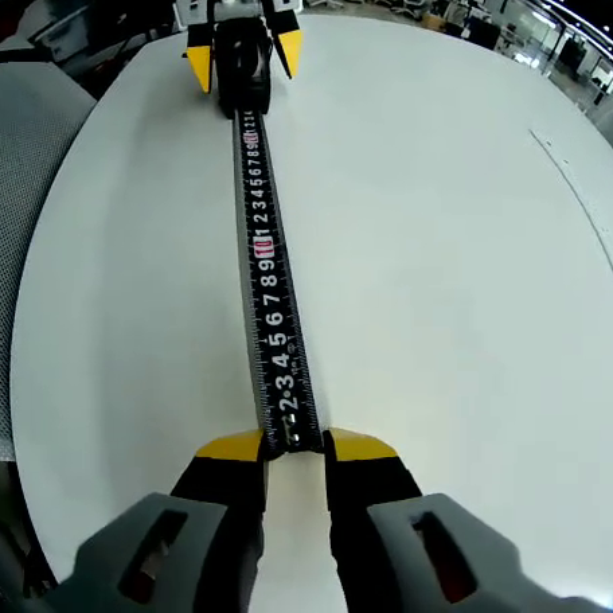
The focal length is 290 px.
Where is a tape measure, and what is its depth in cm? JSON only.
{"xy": [274, 340], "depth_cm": 13.2}
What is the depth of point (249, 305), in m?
0.141
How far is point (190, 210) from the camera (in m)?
0.174
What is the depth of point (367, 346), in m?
0.142
